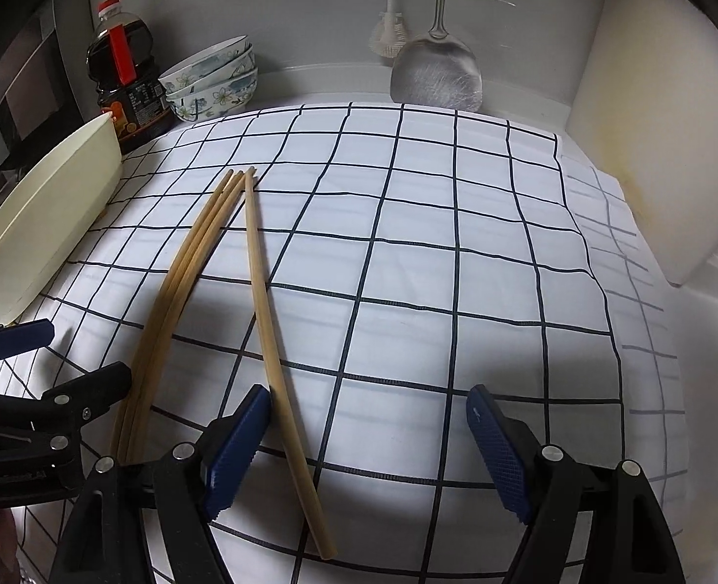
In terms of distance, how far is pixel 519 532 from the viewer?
0.257 ft

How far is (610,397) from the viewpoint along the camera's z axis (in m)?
0.104

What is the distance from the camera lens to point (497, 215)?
179 mm

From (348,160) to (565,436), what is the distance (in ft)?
0.734

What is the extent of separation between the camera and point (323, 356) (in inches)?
5.10

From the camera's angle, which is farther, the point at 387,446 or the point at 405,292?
the point at 405,292

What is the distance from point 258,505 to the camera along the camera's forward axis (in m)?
0.092

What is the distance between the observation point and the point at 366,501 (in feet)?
0.305

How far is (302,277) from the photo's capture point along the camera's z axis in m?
0.154

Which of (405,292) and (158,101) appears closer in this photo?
(405,292)

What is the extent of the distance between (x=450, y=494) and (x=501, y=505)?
0.90 inches

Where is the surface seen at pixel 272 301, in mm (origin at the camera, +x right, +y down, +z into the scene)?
(-43, 4, 146)

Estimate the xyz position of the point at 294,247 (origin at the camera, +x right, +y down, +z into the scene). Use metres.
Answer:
(-0.036, -0.025, 0.166)

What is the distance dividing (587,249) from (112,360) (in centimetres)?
30.1

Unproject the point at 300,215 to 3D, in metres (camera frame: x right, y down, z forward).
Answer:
(-0.036, -0.048, 0.183)

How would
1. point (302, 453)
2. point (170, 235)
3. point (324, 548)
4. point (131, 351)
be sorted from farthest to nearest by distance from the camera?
point (170, 235)
point (131, 351)
point (302, 453)
point (324, 548)

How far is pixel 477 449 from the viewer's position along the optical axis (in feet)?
0.336

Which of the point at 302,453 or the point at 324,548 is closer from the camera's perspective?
the point at 324,548

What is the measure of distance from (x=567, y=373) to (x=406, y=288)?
91 millimetres

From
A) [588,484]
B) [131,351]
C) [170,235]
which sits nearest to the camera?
[588,484]

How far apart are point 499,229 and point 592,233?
88 millimetres

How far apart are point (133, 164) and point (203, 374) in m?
0.304

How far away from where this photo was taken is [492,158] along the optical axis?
211 mm
